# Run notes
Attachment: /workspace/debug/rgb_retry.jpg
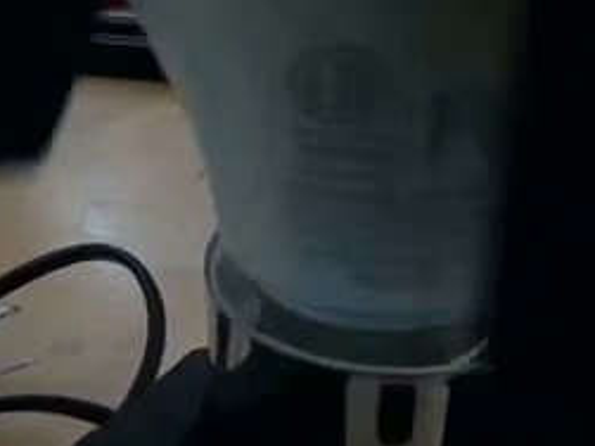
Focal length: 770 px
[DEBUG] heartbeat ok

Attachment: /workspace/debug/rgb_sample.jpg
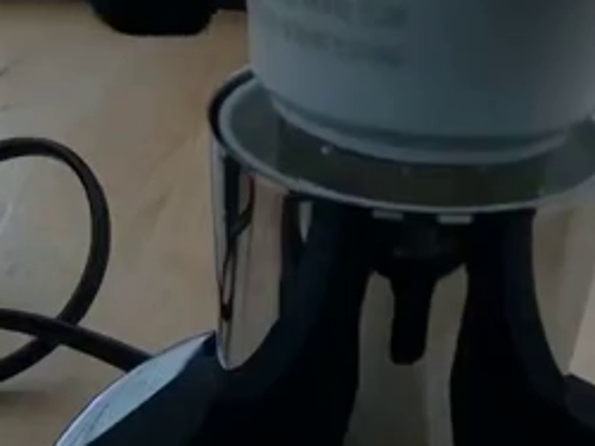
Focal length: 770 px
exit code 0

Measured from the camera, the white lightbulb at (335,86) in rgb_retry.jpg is 5.4 centimetres away.
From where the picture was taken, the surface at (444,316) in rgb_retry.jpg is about 7.1 centimetres away.
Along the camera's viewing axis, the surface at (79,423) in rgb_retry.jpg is 18.2 centimetres out.
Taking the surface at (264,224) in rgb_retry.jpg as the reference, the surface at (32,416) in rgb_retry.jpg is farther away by 11.6 centimetres.
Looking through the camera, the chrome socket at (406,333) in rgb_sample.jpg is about 7.6 centimetres away.
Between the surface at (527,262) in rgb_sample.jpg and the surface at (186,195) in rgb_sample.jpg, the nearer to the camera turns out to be the surface at (527,262) in rgb_sample.jpg.
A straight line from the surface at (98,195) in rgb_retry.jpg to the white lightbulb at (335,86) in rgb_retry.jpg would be 26.1 centimetres long.
